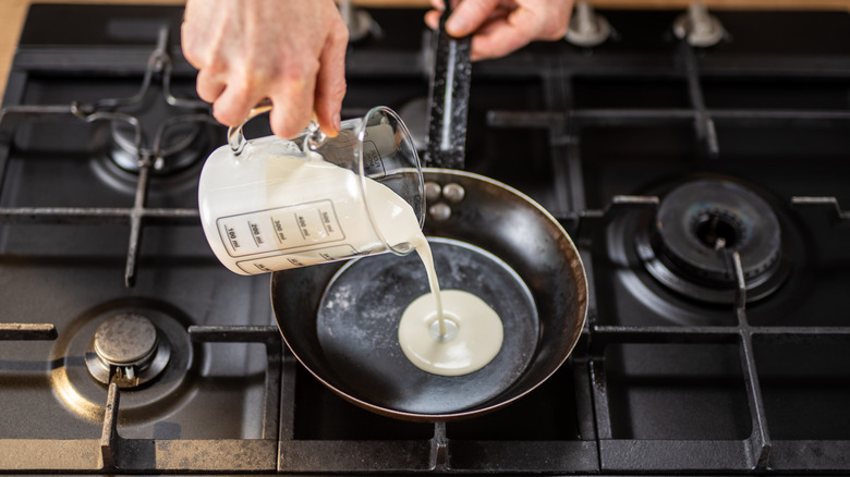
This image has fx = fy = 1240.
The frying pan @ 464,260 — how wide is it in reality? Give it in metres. 0.197
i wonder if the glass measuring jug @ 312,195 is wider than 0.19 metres Nope
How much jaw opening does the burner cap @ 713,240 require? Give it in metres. 0.099
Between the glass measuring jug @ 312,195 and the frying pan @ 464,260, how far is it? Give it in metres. 0.184
